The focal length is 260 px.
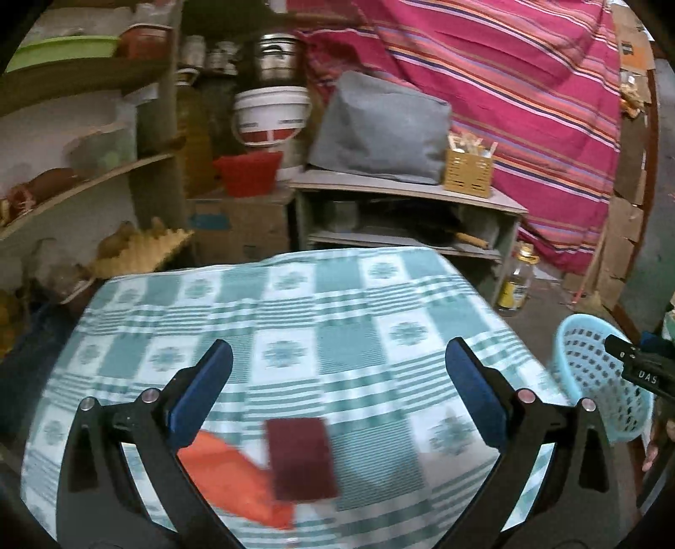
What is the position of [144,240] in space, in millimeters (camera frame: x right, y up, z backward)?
(-619, 89, -664)

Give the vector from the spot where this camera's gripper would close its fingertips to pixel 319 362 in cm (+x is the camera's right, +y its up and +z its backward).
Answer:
(-2.0, -7.1, -15.3)

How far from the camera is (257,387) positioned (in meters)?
0.25

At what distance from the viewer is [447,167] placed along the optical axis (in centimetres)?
70.3

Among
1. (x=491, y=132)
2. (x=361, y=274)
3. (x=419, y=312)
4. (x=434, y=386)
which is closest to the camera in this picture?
(x=434, y=386)

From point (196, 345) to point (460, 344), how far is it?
31.3 centimetres

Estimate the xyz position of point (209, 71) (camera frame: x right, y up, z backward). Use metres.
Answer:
(-0.502, 0.773, -0.707)

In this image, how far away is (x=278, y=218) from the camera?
2.247 feet

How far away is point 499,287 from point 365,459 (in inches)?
33.91

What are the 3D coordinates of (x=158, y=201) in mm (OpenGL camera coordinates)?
(-587, 220, -689)

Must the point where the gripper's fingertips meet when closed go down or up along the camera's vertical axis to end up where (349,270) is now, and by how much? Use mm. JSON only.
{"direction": "up", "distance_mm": 31}

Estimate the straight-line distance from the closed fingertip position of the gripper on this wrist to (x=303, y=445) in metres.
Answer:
0.13

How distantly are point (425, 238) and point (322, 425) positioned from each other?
76.4 cm

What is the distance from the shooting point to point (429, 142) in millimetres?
708

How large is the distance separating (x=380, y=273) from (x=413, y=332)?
0.14 m

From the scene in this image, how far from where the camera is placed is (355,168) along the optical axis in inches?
33.84

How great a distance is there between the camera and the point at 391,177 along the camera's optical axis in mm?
803

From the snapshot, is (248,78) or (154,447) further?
(248,78)

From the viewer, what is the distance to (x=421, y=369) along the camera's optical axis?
26.9 cm

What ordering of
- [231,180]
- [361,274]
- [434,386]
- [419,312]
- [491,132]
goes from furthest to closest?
[491,132] > [231,180] > [361,274] > [419,312] > [434,386]

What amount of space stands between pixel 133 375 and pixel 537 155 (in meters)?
1.47

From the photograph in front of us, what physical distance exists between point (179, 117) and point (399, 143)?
68.9 cm

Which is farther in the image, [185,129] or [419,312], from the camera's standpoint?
[185,129]

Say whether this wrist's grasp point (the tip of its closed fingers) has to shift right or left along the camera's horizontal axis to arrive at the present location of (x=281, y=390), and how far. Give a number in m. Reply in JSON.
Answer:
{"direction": "left", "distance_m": 0.058}

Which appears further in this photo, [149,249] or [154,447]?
[149,249]

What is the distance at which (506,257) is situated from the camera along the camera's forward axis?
2.511ft

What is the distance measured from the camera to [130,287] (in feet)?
1.26
